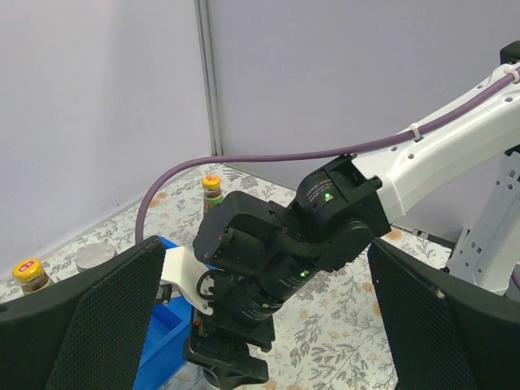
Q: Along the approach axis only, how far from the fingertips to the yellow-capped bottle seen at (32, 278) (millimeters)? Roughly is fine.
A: 126
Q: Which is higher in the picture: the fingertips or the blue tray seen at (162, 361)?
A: the fingertips
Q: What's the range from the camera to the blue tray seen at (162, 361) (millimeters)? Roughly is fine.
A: 496
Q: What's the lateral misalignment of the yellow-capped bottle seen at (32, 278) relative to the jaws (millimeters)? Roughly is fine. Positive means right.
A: -307
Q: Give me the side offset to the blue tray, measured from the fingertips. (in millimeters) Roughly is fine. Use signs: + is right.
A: -156
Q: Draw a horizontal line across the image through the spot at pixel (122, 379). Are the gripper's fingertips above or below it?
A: above
